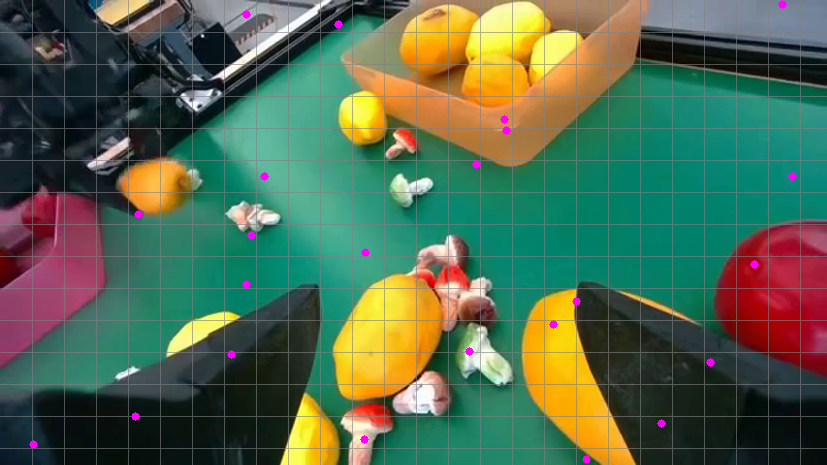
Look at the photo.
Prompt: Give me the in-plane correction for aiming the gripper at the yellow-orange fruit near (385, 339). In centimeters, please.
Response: left 2.6, down 8.2

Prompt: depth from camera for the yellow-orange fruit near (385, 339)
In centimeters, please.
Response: 23.3

